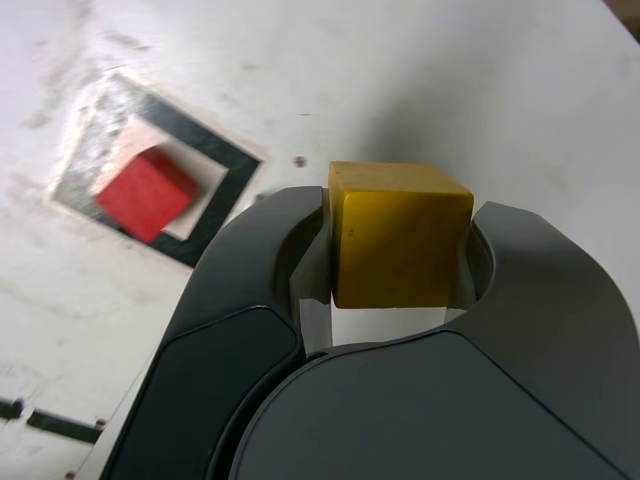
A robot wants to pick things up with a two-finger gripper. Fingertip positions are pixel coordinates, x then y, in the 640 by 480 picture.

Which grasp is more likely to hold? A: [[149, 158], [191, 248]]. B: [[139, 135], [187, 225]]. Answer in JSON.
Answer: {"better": "B", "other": "finger_hits_object"}

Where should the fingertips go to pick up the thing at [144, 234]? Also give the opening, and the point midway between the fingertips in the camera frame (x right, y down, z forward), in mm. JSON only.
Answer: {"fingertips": [[112, 150], [191, 226]], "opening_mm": 70, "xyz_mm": [-111, -34, 263]}

